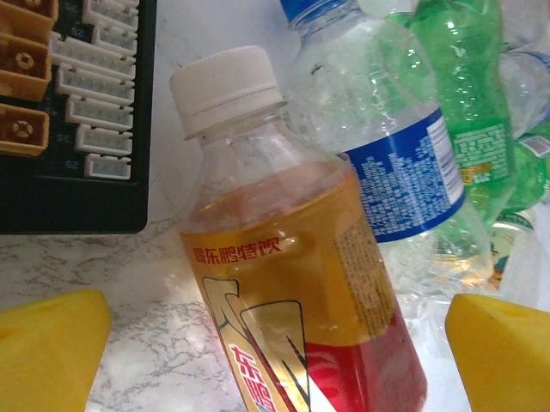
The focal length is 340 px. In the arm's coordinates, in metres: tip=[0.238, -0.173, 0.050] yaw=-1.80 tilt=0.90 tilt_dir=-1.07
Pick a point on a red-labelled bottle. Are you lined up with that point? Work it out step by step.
Red-labelled bottle: at (292, 258)
Where the gripper would land if lowered vertically: (277, 309)
Error right in the picture ≈ -0.006 m (measured parallel to the ground, though from here the point appears right of the landing spot)
Error up in the picture ≈ 0.016 m
Picture right, in the arm's axes = (cos(yaw), sin(yaw)) = (cos(-1.80), sin(-1.80)) = (-0.227, -0.974)
Picture up, in the arm's axes = (-sin(yaw), cos(yaw)) = (0.974, -0.227)
Move = error right × picture right + error up × picture up = -0.006 × (-0.227, -0.974) + 0.016 × (0.974, -0.227) = (0.017, 0.002) m
New position = tip + move = (0.238, -0.173) + (0.017, 0.002) = (0.255, -0.171) m
Distance to move = √(0.017² + 0.002²) = 0.017 m
Lined up (within 0.02 m)? 0.017 < 0.02, so yes
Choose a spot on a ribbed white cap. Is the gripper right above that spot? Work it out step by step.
Ribbed white cap: at (225, 86)
Where the gripper would land if lowered vertically: (277, 309)
Error right in the picture ≈ -0.017 m
Error up in the picture ≈ 0.060 m
Picture right, in the arm's axes = (cos(yaw), sin(yaw)) = (cos(-1.80), sin(-1.80)) = (-0.227, -0.974)
Picture up, in the arm's axes = (-sin(yaw), cos(yaw)) = (0.974, -0.227)
Move = error right × picture right + error up × picture up = -0.017 × (-0.227, -0.974) + 0.060 × (0.974, -0.227) = (0.062, 0.003) m
New position = tip + move = (0.238, -0.173) + (0.062, 0.003) = (0.300, -0.170) m
Distance to move = √(0.062² + 0.003²) = 0.062 m
Lined up (within 0.02 m)? 0.062 ≥ 0.02, so no
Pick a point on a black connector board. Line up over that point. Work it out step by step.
Black connector board: at (77, 130)
Where the gripper would land if lowered vertically: (277, 309)
Error right in the picture ≈ -0.045 m
Error up in the picture ≈ 0.048 m
Picture right, in the arm's axes = (cos(yaw), sin(yaw)) = (cos(-1.80), sin(-1.80)) = (-0.227, -0.974)
Picture up, in the arm's axes = (-sin(yaw), cos(yaw)) = (0.974, -0.227)
Move = error right × picture right + error up × picture up = -0.045 × (-0.227, -0.974) + 0.048 × (0.974, -0.227) = (0.057, 0.033) m
New position = tip + move = (0.238, -0.173) + (0.057, 0.033) = (0.295, -0.140) m
Distance to move = √(0.057² + 0.033²) = 0.066 m
Lined up already (within 0.02 m)? 0.066 ≥ 0.02, so no
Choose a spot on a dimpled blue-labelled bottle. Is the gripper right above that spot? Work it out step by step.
Dimpled blue-labelled bottle: at (386, 163)
Where the gripper would land if lowered vertically: (277, 309)
Error right in the picture ≈ 0.052 m
Error up in the picture ≈ 0.047 m
Picture right, in the arm's axes = (cos(yaw), sin(yaw)) = (cos(-1.80), sin(-1.80)) = (-0.227, -0.974)
Picture up, in the arm's axes = (-sin(yaw), cos(yaw)) = (0.974, -0.227)
Move = error right × picture right + error up × picture up = 0.052 × (-0.227, -0.974) + 0.047 × (0.974, -0.227) = (0.034, -0.061) m
New position = tip + move = (0.238, -0.173) + (0.034, -0.061) = (0.272, -0.234) m
Distance to move = √(0.034² + (-0.061)²) = 0.070 m
Lined up (within 0.02 m)? 0.070 ≥ 0.02, so no
